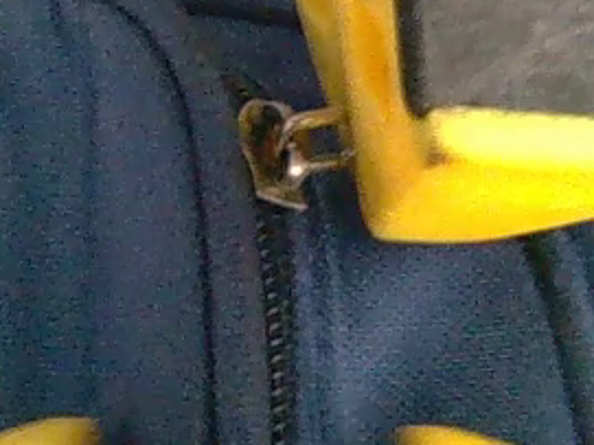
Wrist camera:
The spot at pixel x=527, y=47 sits 2.4 inches from the camera.
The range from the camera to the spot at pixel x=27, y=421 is 4.0 inches.
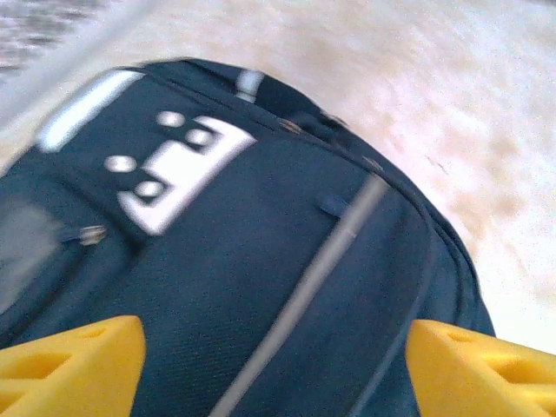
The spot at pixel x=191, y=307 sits 7.7 inches from the camera.
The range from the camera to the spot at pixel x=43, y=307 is 9.3 inches.
